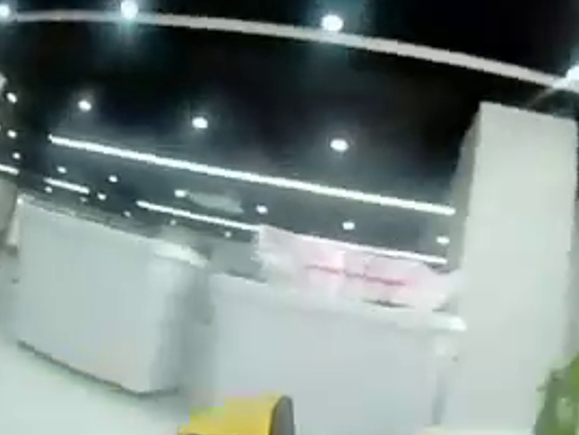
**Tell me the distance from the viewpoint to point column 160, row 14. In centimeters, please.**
Maybe 305.7cm.

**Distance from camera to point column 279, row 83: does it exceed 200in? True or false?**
false

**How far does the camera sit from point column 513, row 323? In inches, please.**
It's about 95.4in away.

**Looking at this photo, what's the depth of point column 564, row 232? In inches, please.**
Its depth is about 98.6in.

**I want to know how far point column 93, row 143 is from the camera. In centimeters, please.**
Point column 93, row 143 sits about 537.7cm away.

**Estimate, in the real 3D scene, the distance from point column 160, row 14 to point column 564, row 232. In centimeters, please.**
I'd say 319.6cm.

